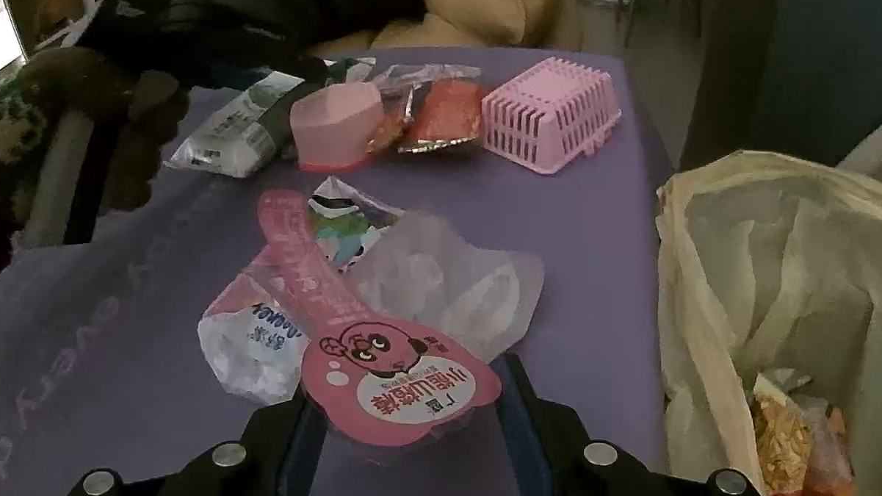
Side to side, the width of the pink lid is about 5.7 centimeters.
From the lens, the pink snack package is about 10.6 centimeters away.
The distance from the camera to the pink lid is 25.1 centimeters.
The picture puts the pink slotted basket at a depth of 22.1 centimeters.
